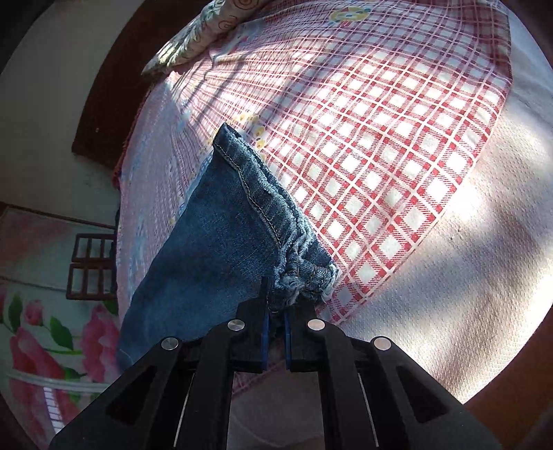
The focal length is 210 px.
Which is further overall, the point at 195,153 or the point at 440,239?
the point at 195,153

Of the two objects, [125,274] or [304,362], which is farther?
[125,274]

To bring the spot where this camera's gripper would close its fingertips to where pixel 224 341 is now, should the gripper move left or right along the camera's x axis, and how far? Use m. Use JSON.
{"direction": "left", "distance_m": 0.020}

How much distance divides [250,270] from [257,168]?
2.44 inches

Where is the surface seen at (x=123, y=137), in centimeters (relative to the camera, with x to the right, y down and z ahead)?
(-125.5, -76.7, 128.6)

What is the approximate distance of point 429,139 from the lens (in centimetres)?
7.0

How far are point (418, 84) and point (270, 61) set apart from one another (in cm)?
15.0

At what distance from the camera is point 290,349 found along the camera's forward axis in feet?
0.225

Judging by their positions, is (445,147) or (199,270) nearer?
(445,147)

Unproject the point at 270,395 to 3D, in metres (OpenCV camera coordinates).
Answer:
(-0.004, 0.106, 0.110)

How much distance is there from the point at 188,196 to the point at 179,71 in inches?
31.86

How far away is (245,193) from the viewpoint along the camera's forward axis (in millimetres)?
134

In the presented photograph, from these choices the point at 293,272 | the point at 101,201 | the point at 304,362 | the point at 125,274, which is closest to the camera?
the point at 304,362

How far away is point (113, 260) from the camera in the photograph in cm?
114.9

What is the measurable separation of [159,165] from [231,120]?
0.299 meters

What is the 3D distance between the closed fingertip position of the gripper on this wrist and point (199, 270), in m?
0.066

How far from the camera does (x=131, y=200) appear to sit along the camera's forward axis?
662mm

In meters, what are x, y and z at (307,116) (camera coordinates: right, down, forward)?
(0.019, -0.070, 0.116)

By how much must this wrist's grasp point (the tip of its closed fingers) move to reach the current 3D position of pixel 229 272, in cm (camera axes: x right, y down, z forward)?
(-3.2, -1.0, 0.7)

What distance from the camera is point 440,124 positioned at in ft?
0.215

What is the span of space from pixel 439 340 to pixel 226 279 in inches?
4.99

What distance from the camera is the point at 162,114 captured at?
612 mm

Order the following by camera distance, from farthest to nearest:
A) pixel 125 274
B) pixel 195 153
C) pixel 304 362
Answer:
pixel 125 274 → pixel 195 153 → pixel 304 362

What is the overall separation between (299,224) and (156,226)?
29.9 centimetres

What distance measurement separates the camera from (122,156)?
3.632 feet

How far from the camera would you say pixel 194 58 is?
52.2 centimetres

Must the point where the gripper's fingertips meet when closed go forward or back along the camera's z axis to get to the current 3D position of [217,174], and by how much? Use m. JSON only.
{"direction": "forward", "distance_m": 0.026}
